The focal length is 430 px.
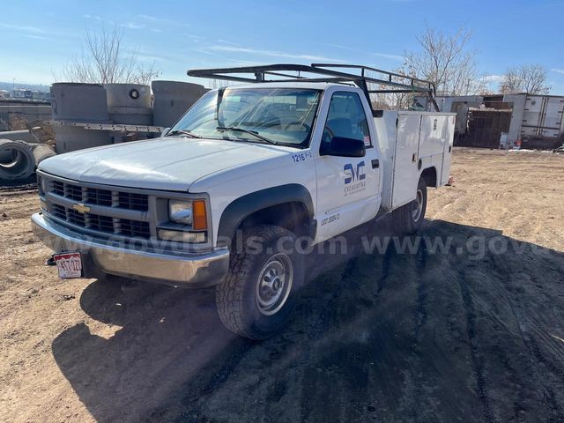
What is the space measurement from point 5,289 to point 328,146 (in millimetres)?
3481

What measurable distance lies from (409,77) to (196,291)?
4248mm

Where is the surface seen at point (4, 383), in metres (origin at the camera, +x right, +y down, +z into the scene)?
(-1.88, 1.17, 2.90)

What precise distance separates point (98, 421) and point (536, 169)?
1607 cm

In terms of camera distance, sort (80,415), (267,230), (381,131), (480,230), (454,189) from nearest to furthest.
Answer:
(80,415) < (267,230) < (381,131) < (480,230) < (454,189)

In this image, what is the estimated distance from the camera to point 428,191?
10.2 meters

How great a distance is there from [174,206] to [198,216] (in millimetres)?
199

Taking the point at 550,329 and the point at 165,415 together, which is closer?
the point at 165,415

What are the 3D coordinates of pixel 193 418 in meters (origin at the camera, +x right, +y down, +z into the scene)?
(-0.55, 1.28, 2.65)

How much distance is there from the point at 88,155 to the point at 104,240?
0.89m

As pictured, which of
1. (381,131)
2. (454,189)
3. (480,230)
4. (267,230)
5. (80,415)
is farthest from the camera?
(454,189)

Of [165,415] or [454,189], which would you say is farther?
[454,189]

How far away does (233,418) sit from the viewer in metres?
2.66

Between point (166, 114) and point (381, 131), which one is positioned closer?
point (381, 131)

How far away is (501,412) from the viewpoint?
9.13ft

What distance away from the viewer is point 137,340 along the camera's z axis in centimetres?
348

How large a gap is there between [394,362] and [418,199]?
12.6ft

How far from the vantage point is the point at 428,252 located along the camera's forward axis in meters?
5.89

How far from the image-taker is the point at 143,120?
39.2 feet

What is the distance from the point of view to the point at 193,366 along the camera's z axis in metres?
3.17

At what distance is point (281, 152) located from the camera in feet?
11.7

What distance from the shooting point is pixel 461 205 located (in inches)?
347

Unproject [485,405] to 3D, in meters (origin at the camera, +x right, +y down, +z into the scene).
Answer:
(1.35, 1.29, 2.84)
